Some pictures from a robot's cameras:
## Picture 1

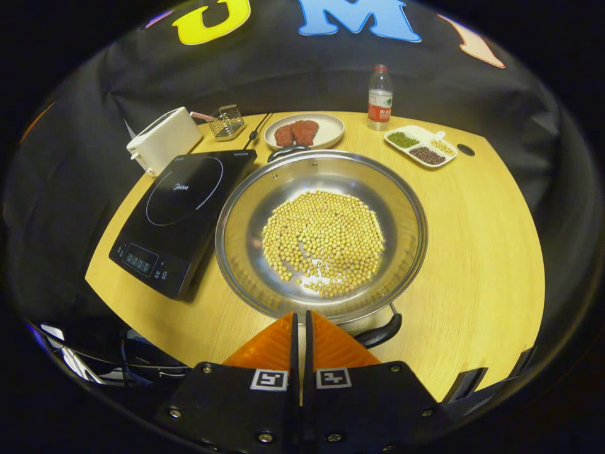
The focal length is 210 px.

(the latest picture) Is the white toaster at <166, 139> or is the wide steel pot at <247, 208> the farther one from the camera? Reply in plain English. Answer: The white toaster is the more distant one.
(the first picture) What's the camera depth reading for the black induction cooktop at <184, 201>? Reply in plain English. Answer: I'd estimate 33.4 centimetres.
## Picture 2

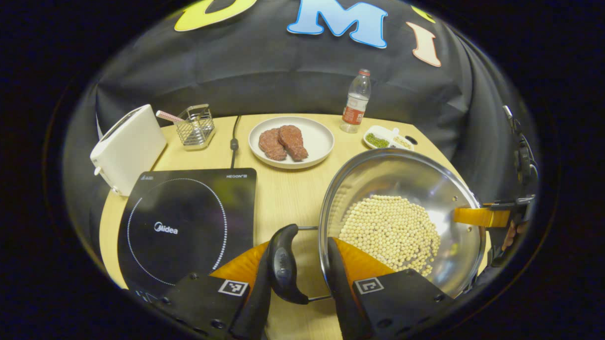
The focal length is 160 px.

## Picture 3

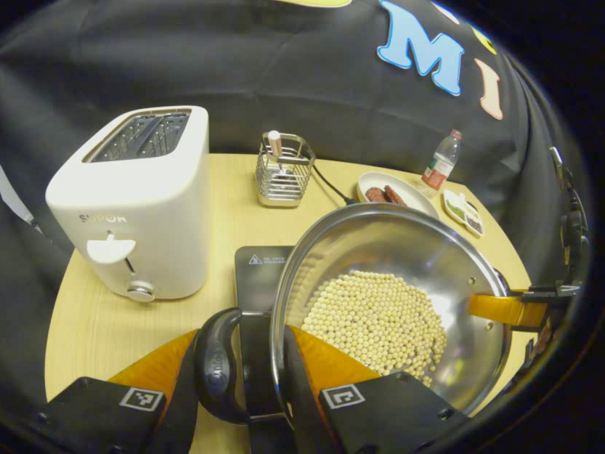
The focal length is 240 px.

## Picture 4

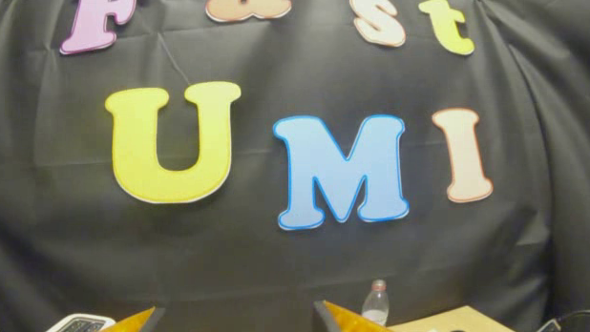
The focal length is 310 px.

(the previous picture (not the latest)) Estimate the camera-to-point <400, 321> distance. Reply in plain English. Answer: Roughly 22.3 centimetres.
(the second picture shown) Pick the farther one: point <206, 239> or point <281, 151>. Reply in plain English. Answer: Point <281, 151> is further.
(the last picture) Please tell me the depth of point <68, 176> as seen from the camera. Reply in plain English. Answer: Somewhere near 62.1 centimetres.
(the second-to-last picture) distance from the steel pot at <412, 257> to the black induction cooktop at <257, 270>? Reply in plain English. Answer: About 18.7 centimetres apart.
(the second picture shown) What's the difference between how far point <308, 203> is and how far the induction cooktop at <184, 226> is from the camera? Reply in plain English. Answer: Around 11.9 centimetres, I think.
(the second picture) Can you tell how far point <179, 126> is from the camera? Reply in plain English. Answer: Somewhere near 29.8 centimetres.
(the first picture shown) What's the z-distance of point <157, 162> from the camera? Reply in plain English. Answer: Estimated at 42.5 centimetres.
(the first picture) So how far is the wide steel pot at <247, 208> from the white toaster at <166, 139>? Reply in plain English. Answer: Roughly 41.2 centimetres.
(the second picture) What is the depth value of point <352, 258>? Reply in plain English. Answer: Looks like 9.8 centimetres.
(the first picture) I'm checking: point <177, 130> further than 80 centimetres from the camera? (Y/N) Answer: N
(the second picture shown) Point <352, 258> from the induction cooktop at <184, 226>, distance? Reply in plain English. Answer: Approximately 21.0 centimetres.
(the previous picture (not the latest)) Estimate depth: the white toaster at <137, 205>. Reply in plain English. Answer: Maybe 11.0 centimetres.
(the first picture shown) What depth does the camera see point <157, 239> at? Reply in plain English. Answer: Looks like 29.5 centimetres.
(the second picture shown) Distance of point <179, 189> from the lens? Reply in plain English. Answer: Maybe 20.6 centimetres.
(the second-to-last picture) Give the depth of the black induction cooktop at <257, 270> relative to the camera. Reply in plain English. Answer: Depth: 22.9 centimetres.
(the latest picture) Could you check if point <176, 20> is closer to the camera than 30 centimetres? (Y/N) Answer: N
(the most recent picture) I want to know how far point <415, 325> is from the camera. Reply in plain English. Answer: Its depth is about 71.5 centimetres.
